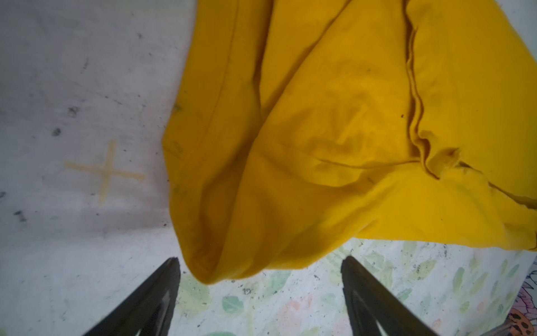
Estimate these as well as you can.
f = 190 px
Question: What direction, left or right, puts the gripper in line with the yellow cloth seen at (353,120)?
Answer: Right.

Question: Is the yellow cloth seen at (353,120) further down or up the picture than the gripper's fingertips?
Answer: Up.

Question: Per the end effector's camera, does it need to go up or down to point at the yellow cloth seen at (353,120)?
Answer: Up.

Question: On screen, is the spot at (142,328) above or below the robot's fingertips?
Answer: Below.

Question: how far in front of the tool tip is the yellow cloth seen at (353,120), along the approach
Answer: 5.6 cm.

